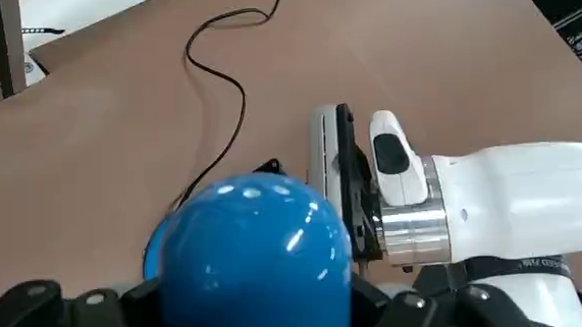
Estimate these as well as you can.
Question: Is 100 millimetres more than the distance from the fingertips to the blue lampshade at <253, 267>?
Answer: yes

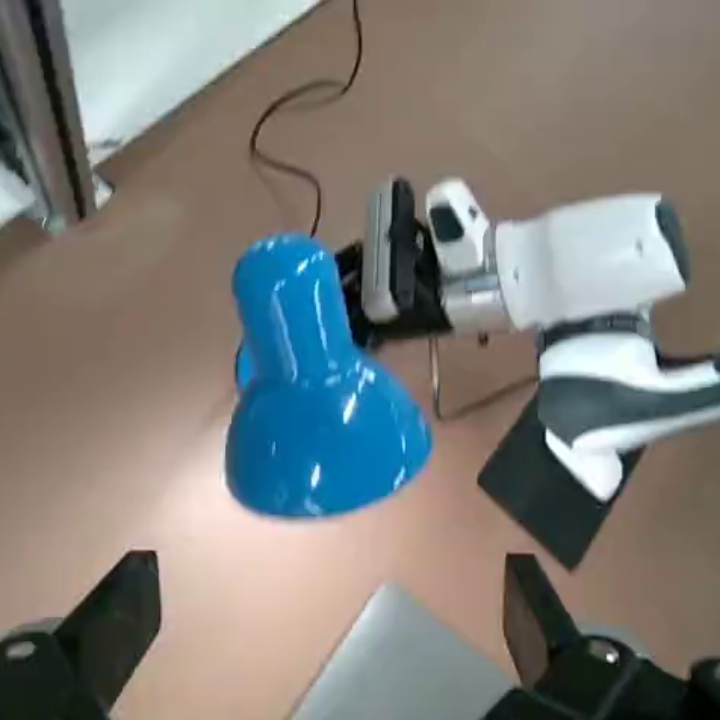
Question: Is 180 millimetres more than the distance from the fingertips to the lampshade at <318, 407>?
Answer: yes

